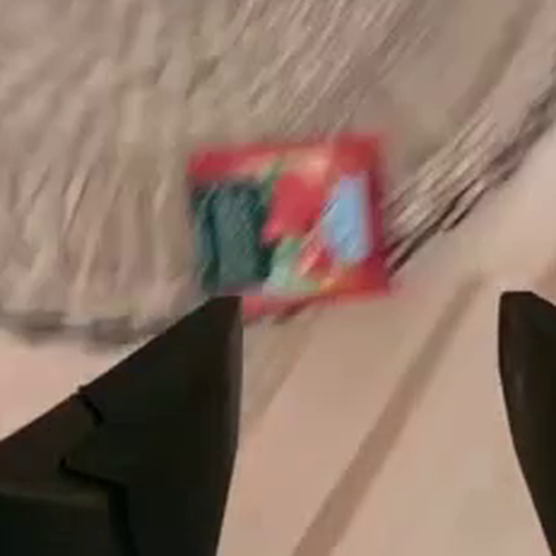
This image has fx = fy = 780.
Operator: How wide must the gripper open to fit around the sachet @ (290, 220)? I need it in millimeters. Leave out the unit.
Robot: 77
